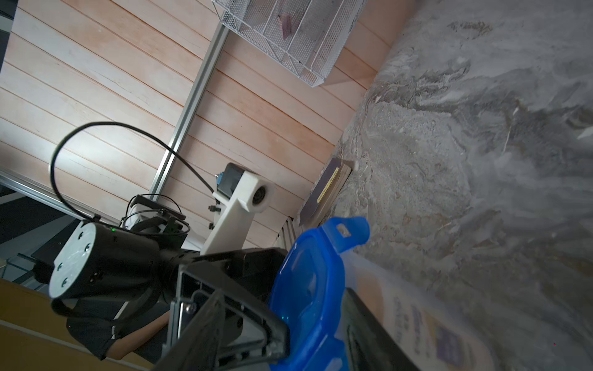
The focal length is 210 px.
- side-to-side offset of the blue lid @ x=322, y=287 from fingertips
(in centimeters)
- 2.0 cm right
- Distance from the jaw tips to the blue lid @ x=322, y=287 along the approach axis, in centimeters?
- 1.4 cm
